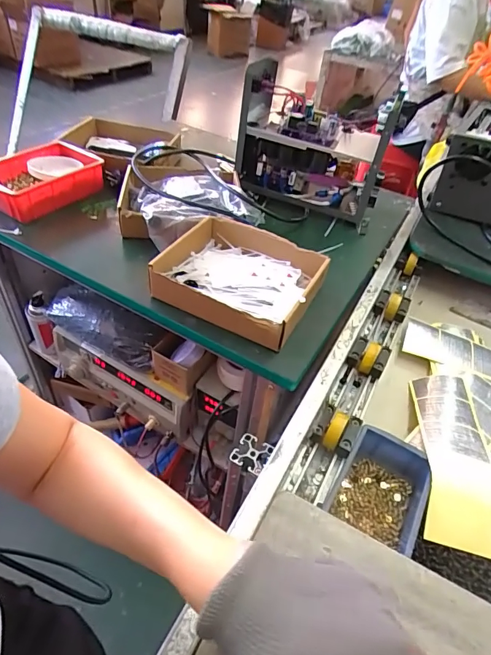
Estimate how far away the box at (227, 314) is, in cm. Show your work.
Endpoints: (168, 246), (308, 308)
Real size ~ 23.0 cm
Size in the image = sqrt((308 - 168)**2 + (308 - 246)**2) = 153 px
Focal length ~ 410 px
Depth = focal length * real size / size in the image = 410 * 23.0 / 153 = 61.6 cm
